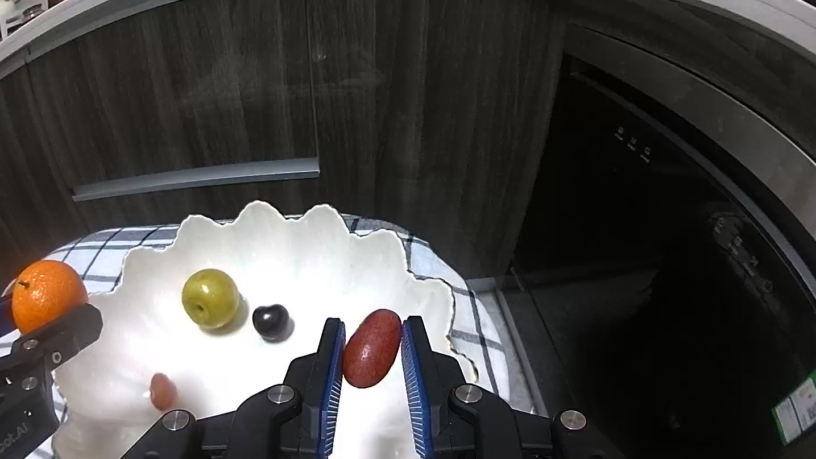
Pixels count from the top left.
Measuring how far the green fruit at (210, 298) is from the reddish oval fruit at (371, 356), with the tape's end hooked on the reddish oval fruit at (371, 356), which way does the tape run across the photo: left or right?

left

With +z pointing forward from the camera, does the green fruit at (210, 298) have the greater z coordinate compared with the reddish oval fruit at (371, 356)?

yes

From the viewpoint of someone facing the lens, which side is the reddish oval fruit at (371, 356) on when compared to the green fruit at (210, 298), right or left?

left

